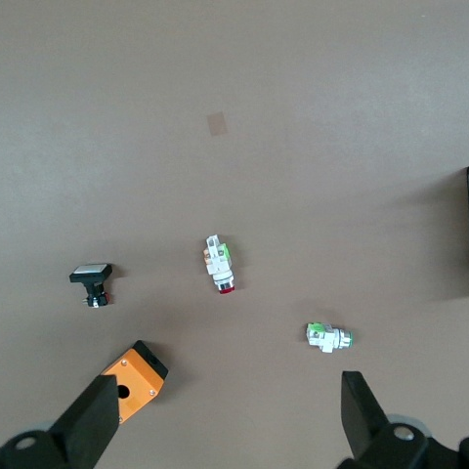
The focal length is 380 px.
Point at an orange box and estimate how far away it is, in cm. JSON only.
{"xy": [134, 381], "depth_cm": 51.9}
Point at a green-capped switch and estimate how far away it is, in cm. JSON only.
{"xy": [328, 337], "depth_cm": 53.9}
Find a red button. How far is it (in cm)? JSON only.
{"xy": [219, 266], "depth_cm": 52.9}
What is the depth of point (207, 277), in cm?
56.4
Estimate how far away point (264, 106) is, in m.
0.520
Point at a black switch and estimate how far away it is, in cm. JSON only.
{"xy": [92, 283], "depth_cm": 54.1}
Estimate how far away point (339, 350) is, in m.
0.580
